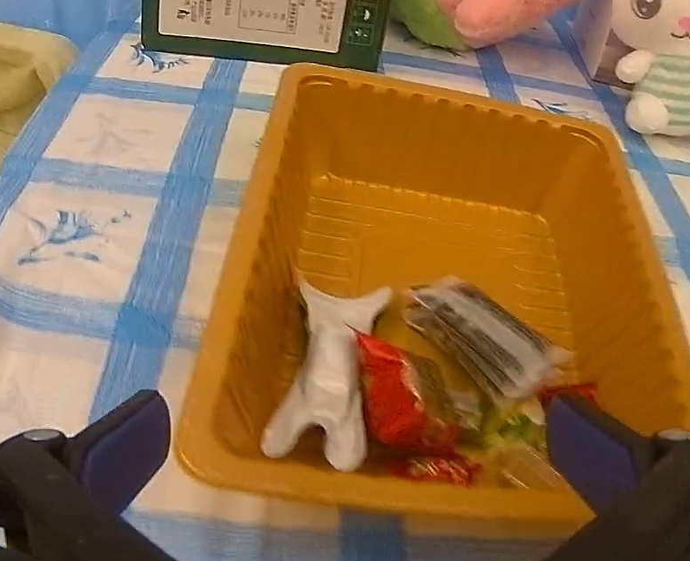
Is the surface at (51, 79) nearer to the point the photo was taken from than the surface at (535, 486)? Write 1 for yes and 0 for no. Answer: 0
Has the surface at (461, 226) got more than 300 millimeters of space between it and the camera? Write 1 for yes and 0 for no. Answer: 1
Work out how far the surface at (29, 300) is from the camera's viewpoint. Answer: 319 millimeters.
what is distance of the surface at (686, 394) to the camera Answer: 260 millimeters.
